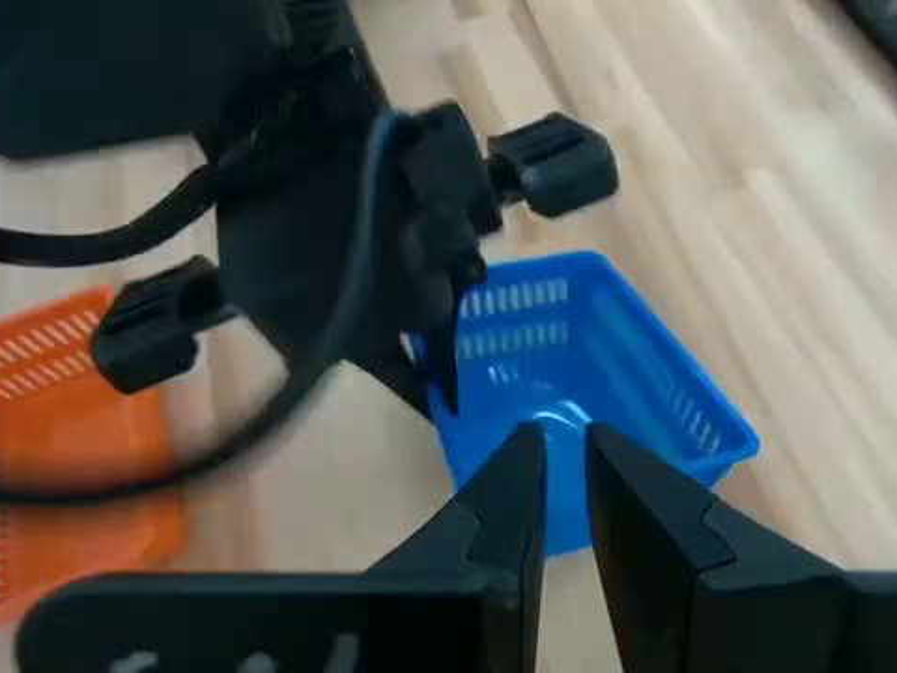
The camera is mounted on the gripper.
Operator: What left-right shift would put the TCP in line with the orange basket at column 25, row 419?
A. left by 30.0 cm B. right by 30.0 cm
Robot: A
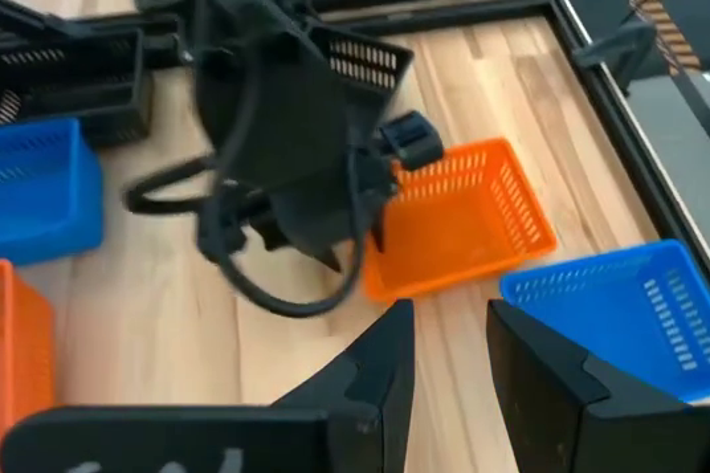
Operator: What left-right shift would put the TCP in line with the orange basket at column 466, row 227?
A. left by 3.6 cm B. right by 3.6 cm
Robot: B
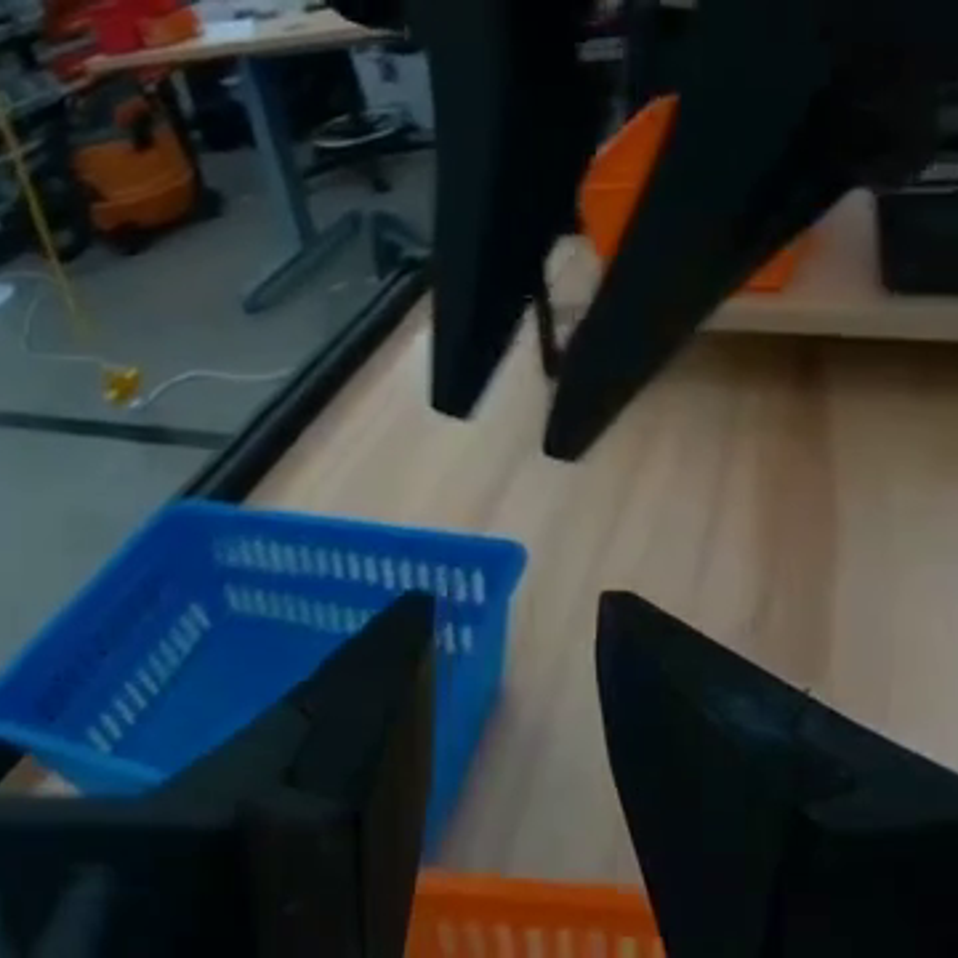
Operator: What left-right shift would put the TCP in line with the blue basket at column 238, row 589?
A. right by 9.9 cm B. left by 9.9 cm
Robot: B
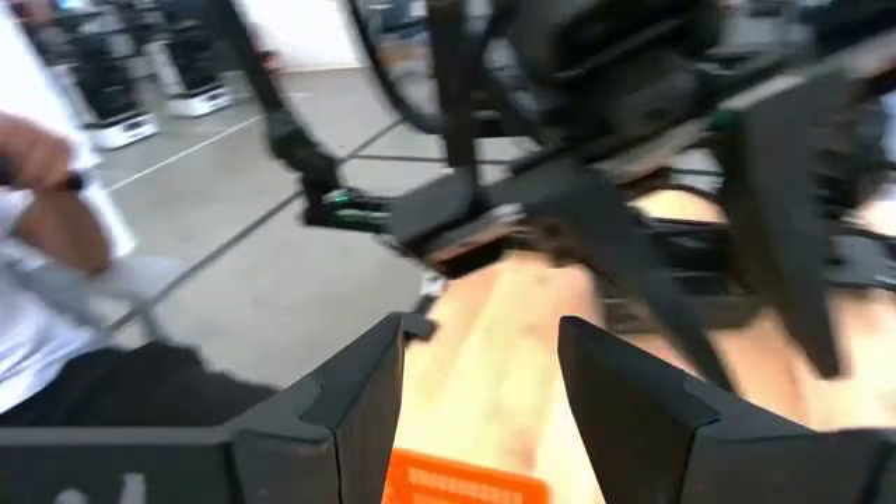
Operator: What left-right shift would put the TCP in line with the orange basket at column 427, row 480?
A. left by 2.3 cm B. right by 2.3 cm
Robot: A
